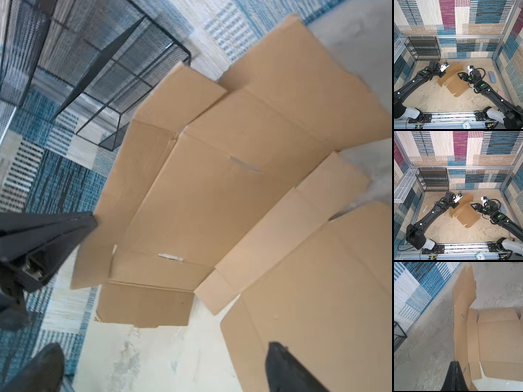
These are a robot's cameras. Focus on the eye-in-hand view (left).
the paper box @ (348, 286) depth value	25.2 cm
lateral correction for the paper box @ (348, 286)	right
